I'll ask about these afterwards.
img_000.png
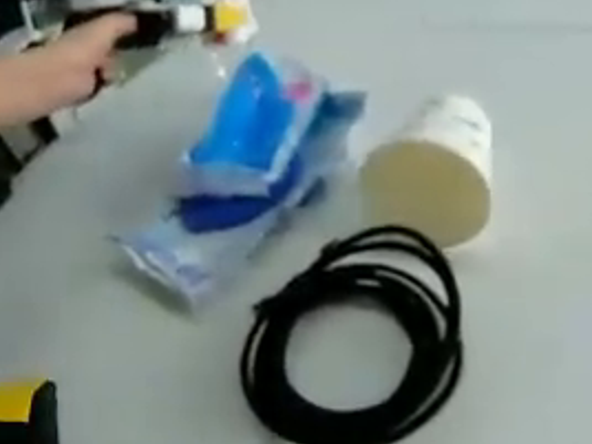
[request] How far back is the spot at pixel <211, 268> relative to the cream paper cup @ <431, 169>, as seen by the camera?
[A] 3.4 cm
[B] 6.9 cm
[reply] [B]
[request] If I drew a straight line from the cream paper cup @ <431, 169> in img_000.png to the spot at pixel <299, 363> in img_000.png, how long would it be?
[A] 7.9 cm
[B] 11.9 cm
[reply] [B]
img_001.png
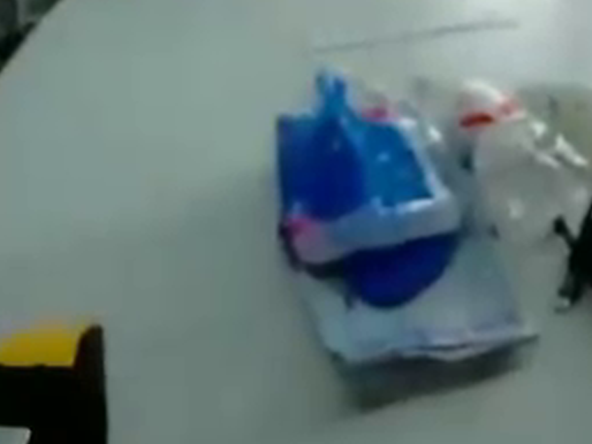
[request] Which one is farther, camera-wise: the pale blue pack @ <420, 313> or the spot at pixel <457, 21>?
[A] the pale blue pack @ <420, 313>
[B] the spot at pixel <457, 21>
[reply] [B]
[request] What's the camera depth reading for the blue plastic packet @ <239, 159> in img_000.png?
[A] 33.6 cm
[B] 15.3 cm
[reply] [A]
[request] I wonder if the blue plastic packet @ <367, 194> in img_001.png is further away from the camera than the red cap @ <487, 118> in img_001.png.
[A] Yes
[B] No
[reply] [B]
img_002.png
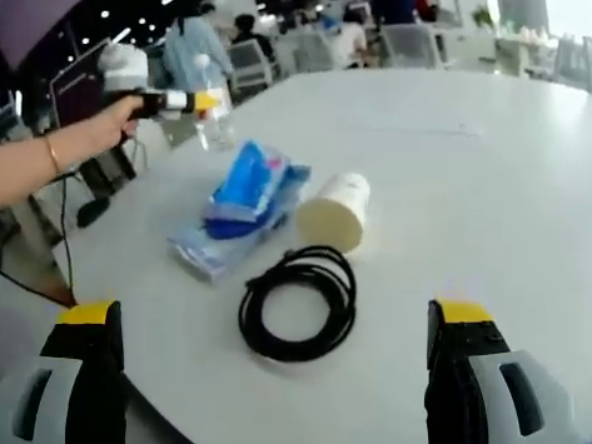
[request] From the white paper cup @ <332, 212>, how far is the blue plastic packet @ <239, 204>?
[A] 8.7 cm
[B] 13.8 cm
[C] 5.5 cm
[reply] [B]
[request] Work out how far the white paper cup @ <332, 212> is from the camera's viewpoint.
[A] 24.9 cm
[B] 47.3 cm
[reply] [A]
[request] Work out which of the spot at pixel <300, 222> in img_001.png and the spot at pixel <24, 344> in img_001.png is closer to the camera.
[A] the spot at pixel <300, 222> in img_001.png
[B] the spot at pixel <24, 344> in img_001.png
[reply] [B]
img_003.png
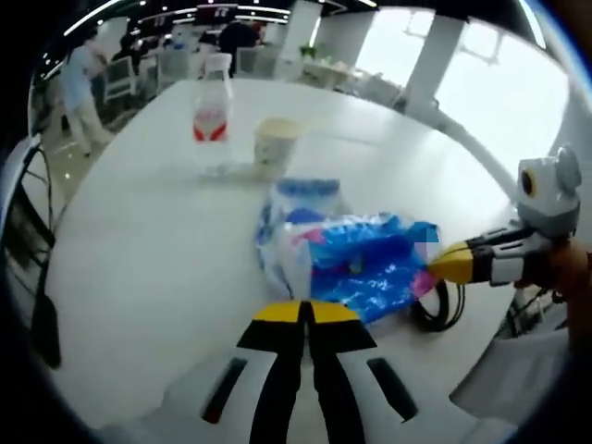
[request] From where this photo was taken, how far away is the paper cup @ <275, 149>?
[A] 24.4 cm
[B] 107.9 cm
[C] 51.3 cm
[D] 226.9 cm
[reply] [A]
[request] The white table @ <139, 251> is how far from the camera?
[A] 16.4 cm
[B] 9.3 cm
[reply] [A]
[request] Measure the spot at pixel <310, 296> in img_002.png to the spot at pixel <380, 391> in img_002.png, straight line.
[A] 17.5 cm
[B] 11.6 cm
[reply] [B]
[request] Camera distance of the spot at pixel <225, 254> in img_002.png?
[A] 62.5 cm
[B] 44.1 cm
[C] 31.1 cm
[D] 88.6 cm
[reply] [C]
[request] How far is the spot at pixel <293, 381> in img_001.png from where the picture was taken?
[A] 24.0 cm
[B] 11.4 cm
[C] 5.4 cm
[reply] [A]
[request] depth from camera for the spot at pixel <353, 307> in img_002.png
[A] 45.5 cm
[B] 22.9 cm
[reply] [B]
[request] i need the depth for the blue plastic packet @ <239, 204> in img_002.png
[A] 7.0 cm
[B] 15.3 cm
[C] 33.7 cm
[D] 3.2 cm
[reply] [C]
